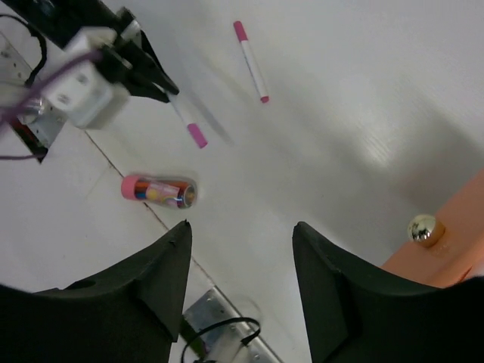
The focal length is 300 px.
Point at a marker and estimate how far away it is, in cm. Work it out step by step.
Pixel: (240, 33)
Endpoints: (236, 21), (266, 102)
Span in pixels = sqrt((266 - 236)**2 + (102 - 21)**2) = 86 px
Actual span ~ 12.6 cm
Distance = focal length * actual span / span in pixels = 300 * 12.6 / 86 = 44.0 cm
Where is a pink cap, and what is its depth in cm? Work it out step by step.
Pixel: (130, 181)
Endpoints: (128, 199), (131, 174)
Span in pixels = sqrt((131 - 128)**2 + (199 - 174)**2) = 25 px
Actual span ~ 4.2 cm
Distance = focal length * actual span / span in pixels = 300 * 4.2 / 25 = 50.4 cm
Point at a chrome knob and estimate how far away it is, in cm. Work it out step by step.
Pixel: (426, 230)
Endpoints: (415, 242), (435, 217)
Span in pixels = sqrt((435 - 415)**2 + (242 - 217)**2) = 32 px
Actual span ~ 2.2 cm
Distance = focal length * actual span / span in pixels = 300 * 2.2 / 32 = 20.6 cm
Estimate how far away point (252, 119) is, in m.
0.445
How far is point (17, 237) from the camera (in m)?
0.641
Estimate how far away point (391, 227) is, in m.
0.404
